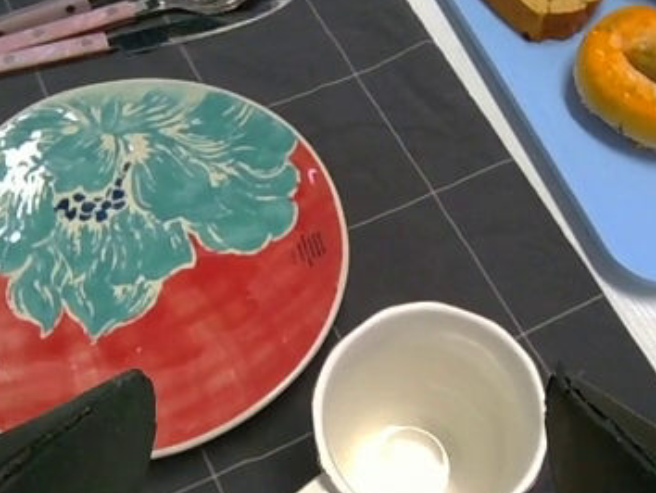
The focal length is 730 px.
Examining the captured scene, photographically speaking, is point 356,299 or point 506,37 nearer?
point 356,299

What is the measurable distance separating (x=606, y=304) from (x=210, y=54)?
28.3 centimetres

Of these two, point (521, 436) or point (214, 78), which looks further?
point (214, 78)

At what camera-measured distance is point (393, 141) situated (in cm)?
43.6

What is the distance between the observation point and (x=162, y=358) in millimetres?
365

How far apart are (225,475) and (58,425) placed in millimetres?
253

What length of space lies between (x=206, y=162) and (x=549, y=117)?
0.21 meters

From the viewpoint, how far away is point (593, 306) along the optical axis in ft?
1.26

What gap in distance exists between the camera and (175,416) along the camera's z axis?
0.34 m

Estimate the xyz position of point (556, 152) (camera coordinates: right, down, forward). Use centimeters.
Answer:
(13.7, -5.6, 43.0)

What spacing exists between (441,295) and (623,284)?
10.4cm

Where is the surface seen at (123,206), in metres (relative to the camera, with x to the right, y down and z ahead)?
(-0.111, -0.021, 0.408)

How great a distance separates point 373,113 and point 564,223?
0.13 metres

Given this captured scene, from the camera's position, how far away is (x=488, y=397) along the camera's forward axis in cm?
28.5

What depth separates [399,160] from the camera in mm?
430

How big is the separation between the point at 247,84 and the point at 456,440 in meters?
0.26

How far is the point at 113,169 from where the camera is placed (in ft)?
1.37

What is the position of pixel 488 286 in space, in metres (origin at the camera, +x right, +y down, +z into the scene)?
(0.087, 0.022, 0.390)

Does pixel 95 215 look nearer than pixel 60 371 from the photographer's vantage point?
No

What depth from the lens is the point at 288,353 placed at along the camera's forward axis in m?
0.35

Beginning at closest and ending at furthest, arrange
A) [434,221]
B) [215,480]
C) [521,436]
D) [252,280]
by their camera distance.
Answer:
[521,436], [215,480], [252,280], [434,221]

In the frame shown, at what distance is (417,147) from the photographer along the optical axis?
1.424 ft

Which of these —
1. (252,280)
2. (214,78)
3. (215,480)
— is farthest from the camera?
(214,78)
